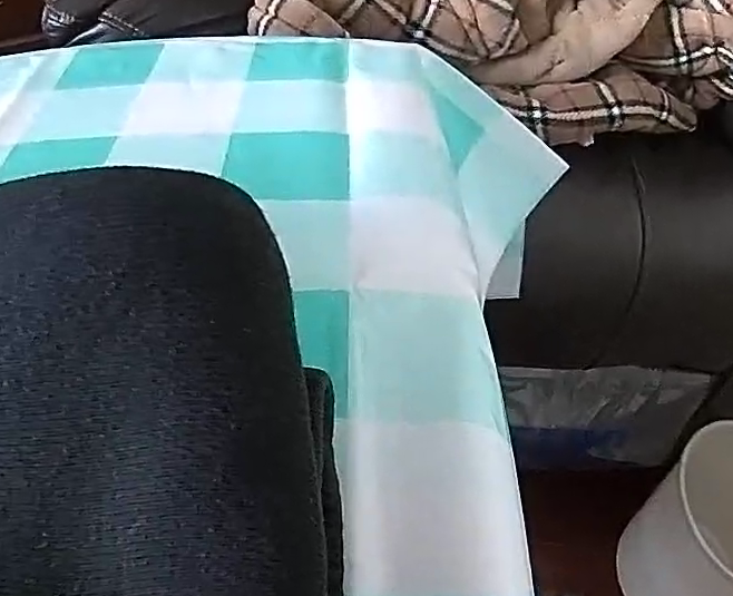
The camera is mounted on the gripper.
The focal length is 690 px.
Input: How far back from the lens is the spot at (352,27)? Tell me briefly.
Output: The distance between the lens and the spot at (352,27) is 21.9 in.
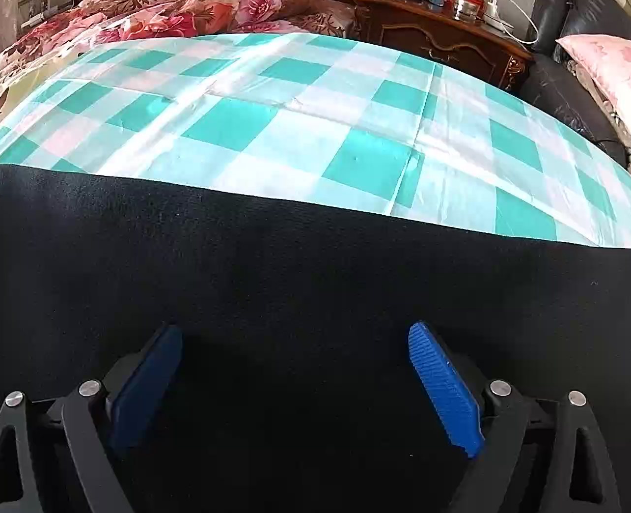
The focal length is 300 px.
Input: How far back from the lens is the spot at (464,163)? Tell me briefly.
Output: The distance between the lens and the spot at (464,163) is 7.9 in.
